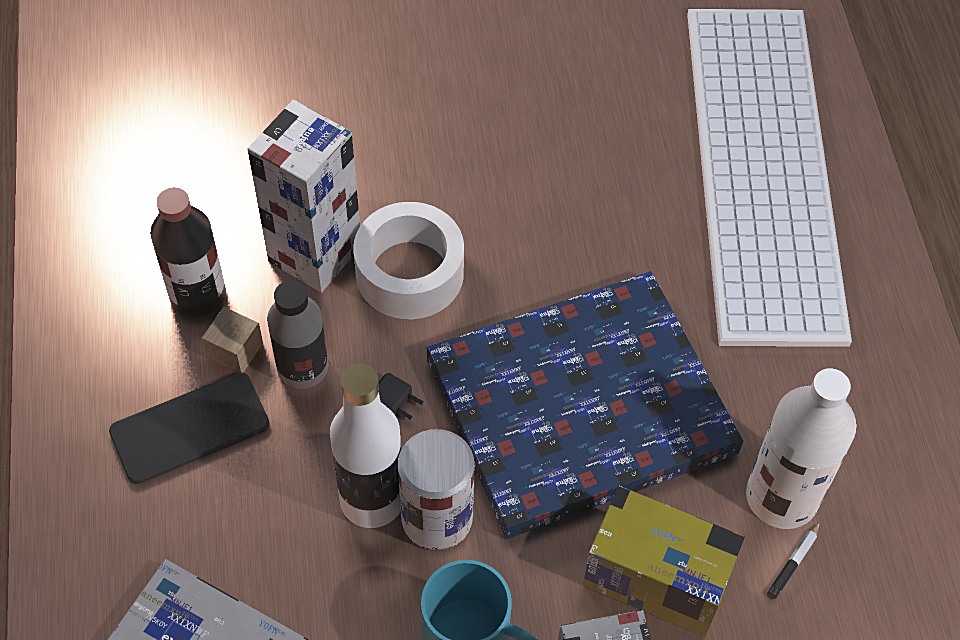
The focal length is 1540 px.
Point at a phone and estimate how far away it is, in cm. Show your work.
Position in the image: (188, 427)
Edge pixels: (119, 455), (258, 399)
Size in pixels = sqrt((258 - 119)^2 + (455 - 399)^2) = 150 px
Actual size ≈ 14.0 cm
Depth = focal length * actual size / size in pixels = 1540 * 14.0 / 150 = 143.7 cm
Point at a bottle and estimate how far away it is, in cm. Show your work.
Position in the image: (187, 255)
Edge pixels: (157, 259), (215, 244)
Size in pixels = sqrt((215 - 157)^2 + (259 - 244)^2) = 60 px
Actual size ≈ 5.6 cm
Depth = focal length * actual size / size in pixels = 1540 * 5.6 / 60 = 143.7 cm
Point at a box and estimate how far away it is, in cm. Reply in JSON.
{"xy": [581, 403], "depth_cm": 145.6}
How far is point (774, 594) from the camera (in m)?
1.381
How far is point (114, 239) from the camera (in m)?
1.577
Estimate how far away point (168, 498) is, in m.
1.430
